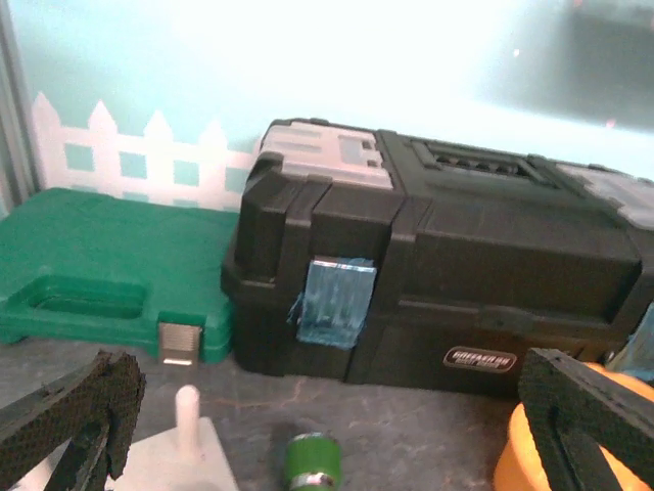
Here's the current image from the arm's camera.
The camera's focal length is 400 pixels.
> Would you say the spot at pixel (x=133, y=295) sits under 0.2m away from the camera?
no
> How far does the camera sit from the spot at pixel (x=234, y=162)? No need to be exact. Answer in a sentence.
The distance from the camera to the spot at pixel (x=234, y=162) is 0.45m.
> How far from the camera would you say the spot at pixel (x=502, y=33) is? No need to be exact. Answer in a sentence.
Along the camera's viewing axis, the spot at pixel (x=502, y=33) is 0.39m out.
